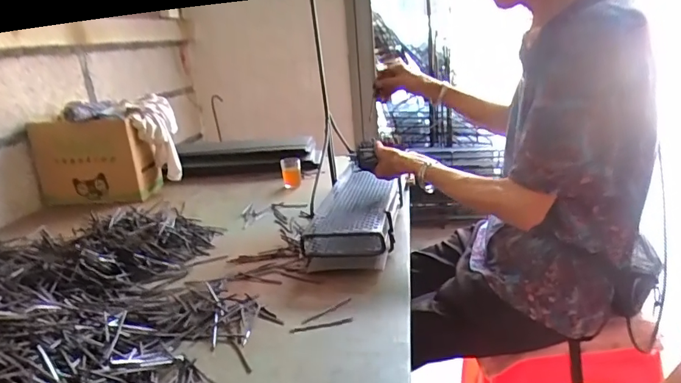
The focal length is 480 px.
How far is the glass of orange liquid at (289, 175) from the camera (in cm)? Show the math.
Endpoints: (289, 157), (293, 189)
Actual span ≈ 8.9 cm
Span in pixels = √((293 - 289)² + (189 - 157)²) = 32 px
Distance from the camera = focal length × actual span / span in pixels = 480 × 8.9 / 32 = 133.5 cm
